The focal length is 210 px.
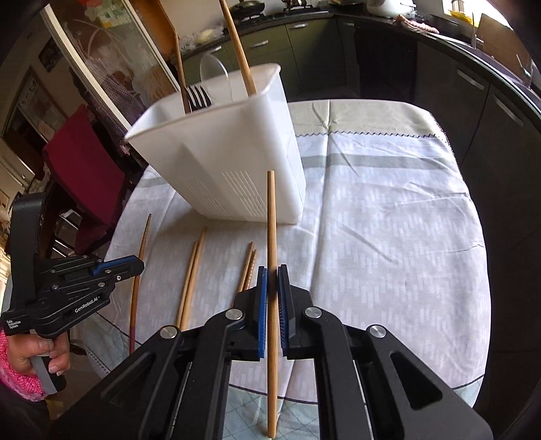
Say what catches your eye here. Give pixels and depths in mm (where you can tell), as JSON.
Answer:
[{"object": "table", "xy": [383, 237], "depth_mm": 187}, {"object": "plain light wooden chopstick", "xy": [271, 216]}, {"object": "red-cushioned chair", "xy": [84, 169]}]

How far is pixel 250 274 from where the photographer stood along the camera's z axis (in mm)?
209

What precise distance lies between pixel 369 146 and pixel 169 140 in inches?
9.58

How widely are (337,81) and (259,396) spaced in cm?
195.1

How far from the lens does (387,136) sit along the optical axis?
24.7 cm

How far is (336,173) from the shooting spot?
0.241m

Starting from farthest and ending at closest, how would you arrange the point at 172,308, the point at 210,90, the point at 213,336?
the point at 172,308 > the point at 210,90 > the point at 213,336

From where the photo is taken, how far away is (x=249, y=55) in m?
1.157

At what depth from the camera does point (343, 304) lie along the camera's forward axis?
0.169 meters

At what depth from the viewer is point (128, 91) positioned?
716 mm

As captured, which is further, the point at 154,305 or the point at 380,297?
the point at 154,305

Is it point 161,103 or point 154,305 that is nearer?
point 161,103

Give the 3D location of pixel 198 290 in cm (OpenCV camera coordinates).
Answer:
(-7.9, 7.5, 21.8)

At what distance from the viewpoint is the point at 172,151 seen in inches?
6.10

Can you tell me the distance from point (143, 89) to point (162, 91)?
8.76 inches

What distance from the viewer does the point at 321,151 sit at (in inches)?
10.46

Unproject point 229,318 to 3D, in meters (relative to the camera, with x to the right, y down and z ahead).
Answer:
(-0.016, 0.038, 0.077)

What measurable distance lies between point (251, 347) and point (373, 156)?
0.258 m
